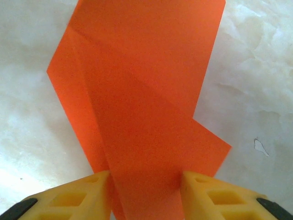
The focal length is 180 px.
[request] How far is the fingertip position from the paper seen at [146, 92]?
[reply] 0.054 metres from the fingertips.
